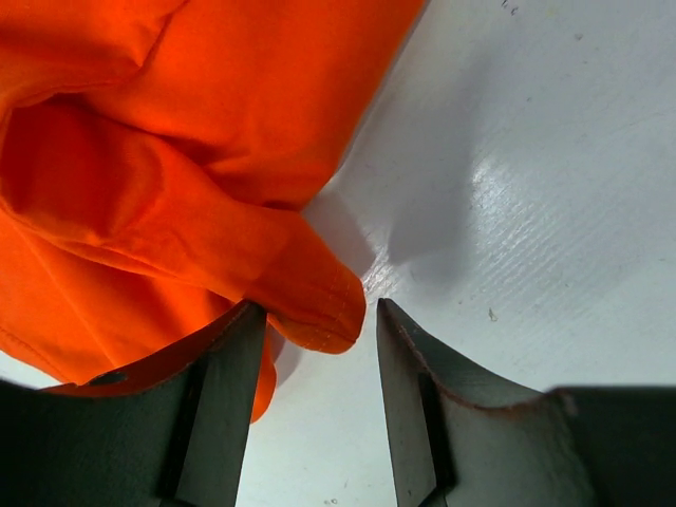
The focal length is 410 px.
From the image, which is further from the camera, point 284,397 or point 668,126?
point 284,397

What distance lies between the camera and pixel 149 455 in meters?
0.06

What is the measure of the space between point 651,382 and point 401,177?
0.13m

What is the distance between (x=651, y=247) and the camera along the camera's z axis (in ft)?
0.47

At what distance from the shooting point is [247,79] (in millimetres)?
133

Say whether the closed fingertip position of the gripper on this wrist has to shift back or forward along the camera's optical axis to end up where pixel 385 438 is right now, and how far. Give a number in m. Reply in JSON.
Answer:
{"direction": "forward", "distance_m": 0.065}

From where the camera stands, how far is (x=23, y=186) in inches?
4.84

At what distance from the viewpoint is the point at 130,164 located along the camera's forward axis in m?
0.14

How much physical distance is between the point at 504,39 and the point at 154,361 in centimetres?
12.8

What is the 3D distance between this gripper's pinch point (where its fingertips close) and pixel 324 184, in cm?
4.4

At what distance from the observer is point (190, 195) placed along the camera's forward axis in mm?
140

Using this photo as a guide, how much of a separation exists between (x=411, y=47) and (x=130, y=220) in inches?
4.21

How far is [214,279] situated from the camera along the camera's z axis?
0.454 ft

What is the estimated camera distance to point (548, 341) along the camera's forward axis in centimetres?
16.8

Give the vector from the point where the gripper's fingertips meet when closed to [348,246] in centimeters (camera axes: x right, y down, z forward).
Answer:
(1.0, -2.1, 1.5)

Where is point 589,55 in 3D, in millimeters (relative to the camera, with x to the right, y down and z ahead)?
(74, -59, 119)

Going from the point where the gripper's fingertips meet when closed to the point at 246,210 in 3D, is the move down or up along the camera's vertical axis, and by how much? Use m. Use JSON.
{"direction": "up", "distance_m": 0.033}

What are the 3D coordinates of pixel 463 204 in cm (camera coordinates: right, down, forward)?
(4.5, -1.9, 14.7)

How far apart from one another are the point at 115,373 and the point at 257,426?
16.7 centimetres

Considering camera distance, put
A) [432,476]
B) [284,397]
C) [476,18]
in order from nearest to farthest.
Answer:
[432,476] → [476,18] → [284,397]

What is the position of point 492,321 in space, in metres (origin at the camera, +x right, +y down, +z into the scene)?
(0.064, 0.027, 0.168)

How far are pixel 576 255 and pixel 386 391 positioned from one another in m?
0.09

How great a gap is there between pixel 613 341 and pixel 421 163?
105 mm

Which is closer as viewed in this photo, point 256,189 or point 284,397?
point 256,189

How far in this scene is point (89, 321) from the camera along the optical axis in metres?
0.16

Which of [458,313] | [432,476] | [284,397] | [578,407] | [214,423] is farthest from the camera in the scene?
[284,397]

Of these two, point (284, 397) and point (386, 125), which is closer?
point (386, 125)
